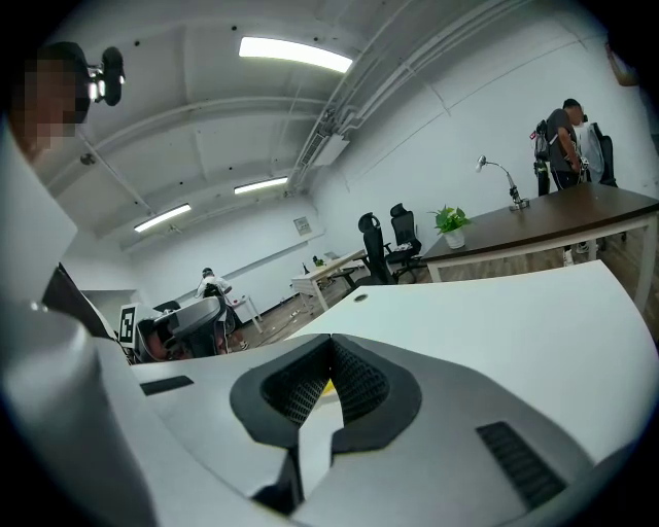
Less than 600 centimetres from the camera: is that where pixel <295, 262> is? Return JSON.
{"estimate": true}
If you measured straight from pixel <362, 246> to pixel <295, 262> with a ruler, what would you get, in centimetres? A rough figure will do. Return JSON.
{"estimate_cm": 211}
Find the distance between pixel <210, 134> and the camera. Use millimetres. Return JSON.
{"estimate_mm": 1749}
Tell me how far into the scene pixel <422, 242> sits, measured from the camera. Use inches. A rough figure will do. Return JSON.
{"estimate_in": 106}
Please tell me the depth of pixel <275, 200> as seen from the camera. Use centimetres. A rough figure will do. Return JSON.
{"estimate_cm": 464}
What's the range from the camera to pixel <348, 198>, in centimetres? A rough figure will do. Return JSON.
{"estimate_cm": 381}
